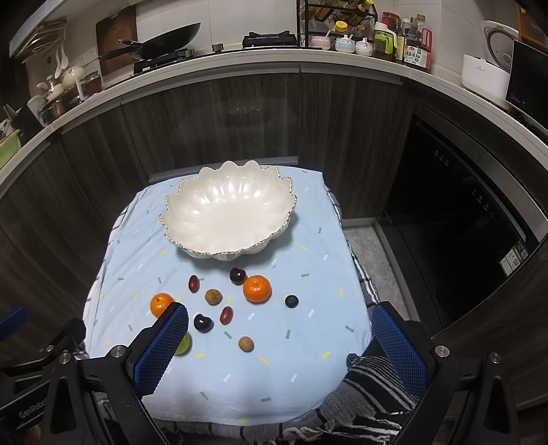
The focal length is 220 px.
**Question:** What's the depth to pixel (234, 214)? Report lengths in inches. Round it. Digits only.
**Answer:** 20

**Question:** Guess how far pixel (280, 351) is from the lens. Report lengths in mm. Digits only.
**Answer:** 295

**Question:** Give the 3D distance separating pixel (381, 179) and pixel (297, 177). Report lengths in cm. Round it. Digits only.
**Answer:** 48

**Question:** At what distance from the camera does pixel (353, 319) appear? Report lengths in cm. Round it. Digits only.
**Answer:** 32

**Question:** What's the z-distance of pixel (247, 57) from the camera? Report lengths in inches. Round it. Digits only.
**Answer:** 20

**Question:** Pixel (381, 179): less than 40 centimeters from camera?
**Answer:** Nope.

